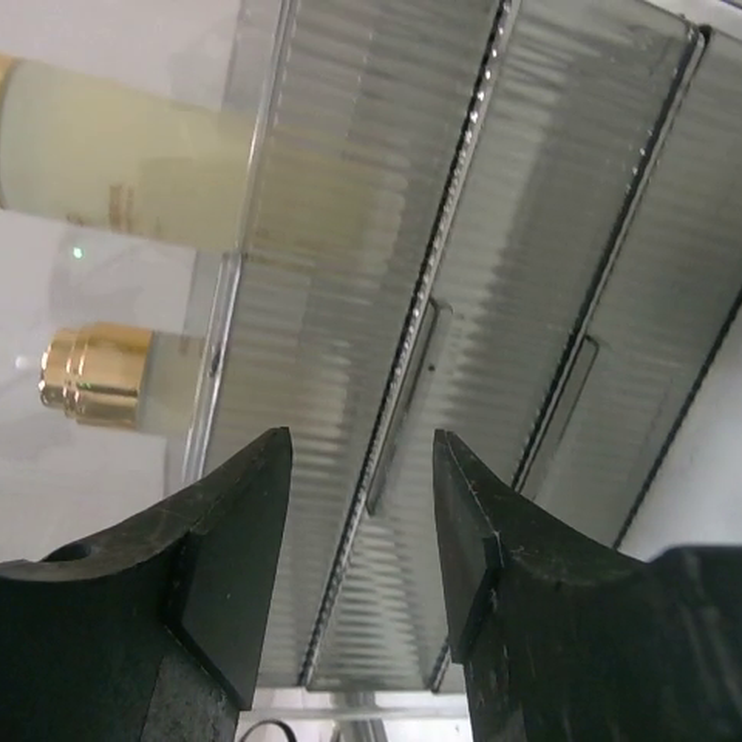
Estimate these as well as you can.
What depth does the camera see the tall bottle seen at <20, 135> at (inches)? about 6.1 inches
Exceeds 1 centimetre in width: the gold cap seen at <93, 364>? yes
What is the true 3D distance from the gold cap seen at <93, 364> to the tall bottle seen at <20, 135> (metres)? about 0.071 metres
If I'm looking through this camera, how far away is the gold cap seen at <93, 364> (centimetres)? about 19.5 centimetres
